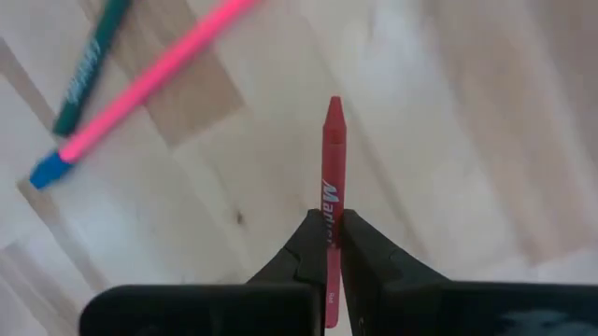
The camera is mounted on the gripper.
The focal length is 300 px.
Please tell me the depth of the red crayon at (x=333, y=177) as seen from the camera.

~9.6 cm

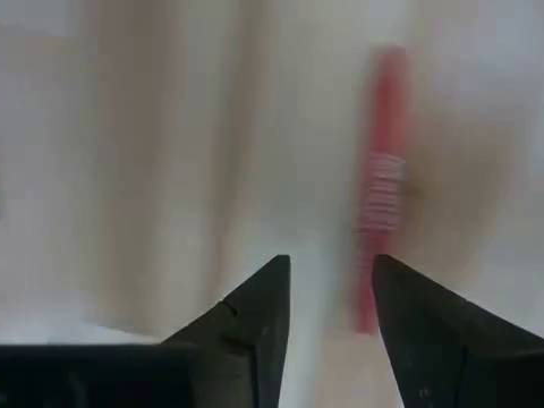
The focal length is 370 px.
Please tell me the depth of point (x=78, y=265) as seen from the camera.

~13.8 cm

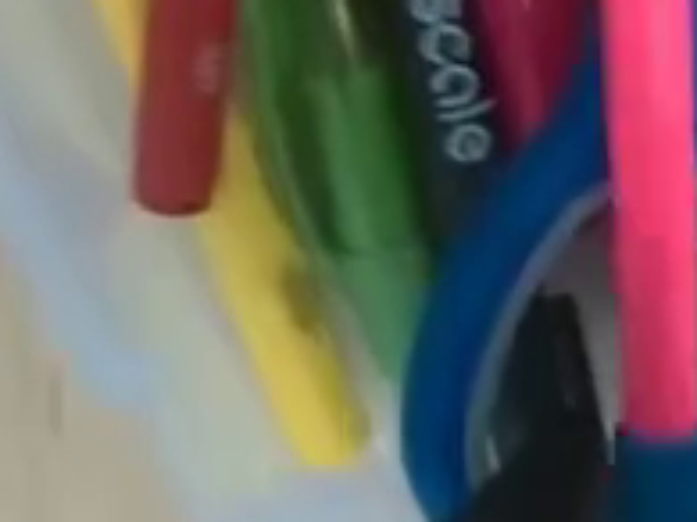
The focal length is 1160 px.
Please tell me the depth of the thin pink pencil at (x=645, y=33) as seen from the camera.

~8.8 cm

